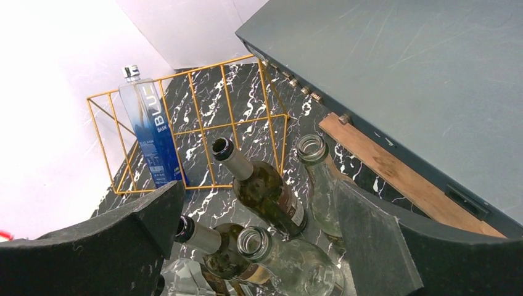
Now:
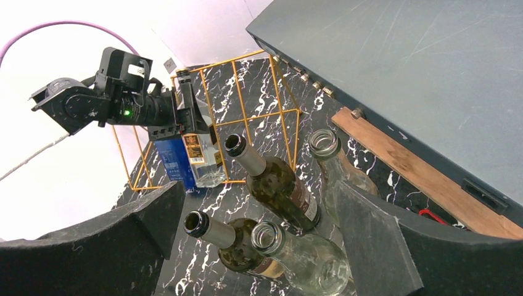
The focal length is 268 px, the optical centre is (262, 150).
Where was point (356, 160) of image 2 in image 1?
[342, 165]
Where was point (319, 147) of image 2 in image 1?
[307, 152]
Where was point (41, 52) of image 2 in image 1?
[21, 50]
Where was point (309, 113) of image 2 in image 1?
[297, 119]
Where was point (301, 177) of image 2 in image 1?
[288, 182]
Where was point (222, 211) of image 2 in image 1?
[208, 216]
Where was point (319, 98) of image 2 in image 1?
[307, 103]
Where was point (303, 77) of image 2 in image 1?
[292, 82]
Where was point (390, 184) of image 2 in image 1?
[375, 189]
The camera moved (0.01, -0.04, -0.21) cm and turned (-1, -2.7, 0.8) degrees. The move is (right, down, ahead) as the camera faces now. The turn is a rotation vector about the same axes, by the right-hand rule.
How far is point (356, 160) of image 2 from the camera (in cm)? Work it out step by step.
Same point in image 1: (342, 165)
Lens distortion: small
Without the rotation = (342, 165) rotated by (1, 2.7, -0.8) degrees = (356, 159)
Parallax in y = 159 − 160 = -1 px, too small to triangulate
Depth ≈ 55.8 cm
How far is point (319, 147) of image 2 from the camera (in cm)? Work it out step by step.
Same point in image 1: (307, 152)
Lens distortion: small
Without the rotation = (307, 152) rotated by (1, 2.7, -0.8) degrees = (320, 147)
Parallax in x = 320 − 319 = 1 px, too small to triangulate
Depth ≈ 26.2 cm
